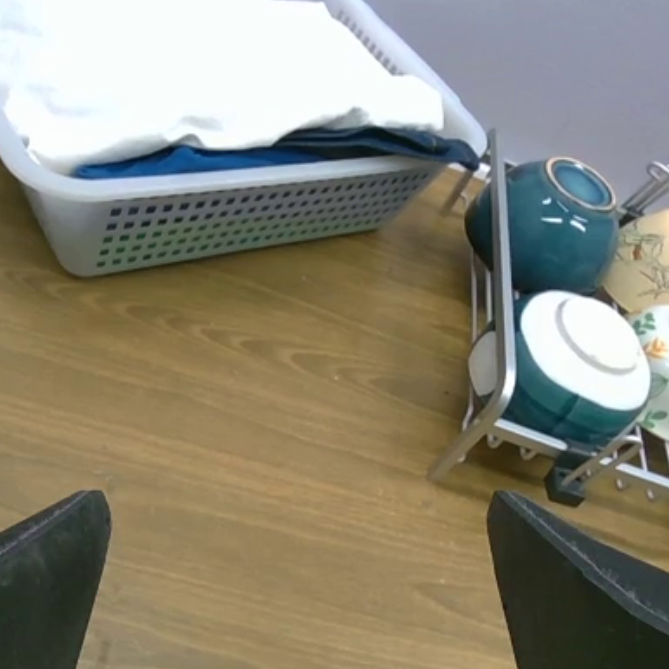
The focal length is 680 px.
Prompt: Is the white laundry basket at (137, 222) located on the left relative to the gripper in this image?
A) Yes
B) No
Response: A

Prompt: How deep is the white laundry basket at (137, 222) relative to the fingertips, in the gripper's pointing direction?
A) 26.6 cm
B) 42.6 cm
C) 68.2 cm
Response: A

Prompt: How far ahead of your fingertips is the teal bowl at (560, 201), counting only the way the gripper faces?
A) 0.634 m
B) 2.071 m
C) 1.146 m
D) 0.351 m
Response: D

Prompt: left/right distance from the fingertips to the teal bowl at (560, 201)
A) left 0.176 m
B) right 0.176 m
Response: B

